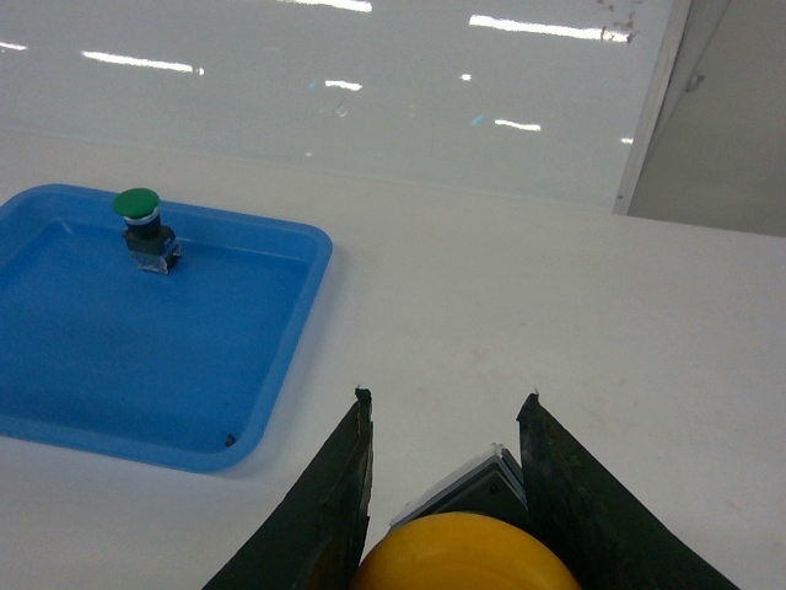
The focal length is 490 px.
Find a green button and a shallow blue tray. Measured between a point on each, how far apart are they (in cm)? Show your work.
Green button: at (135, 203), depth: about 42.2 cm
Shallow blue tray: at (129, 363), depth: about 40.2 cm
Offset across the image: about 13.5 cm
Depth offset = 42.2 - 40.2 = 2.0 cm
Distance = sqrt(offset across the image^2 + depth offset^2) = sqrt(13.5^2 + 2.0^2) = 13.6 cm
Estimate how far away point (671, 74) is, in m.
0.56
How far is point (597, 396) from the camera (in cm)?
42.7
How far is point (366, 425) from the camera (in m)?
0.09
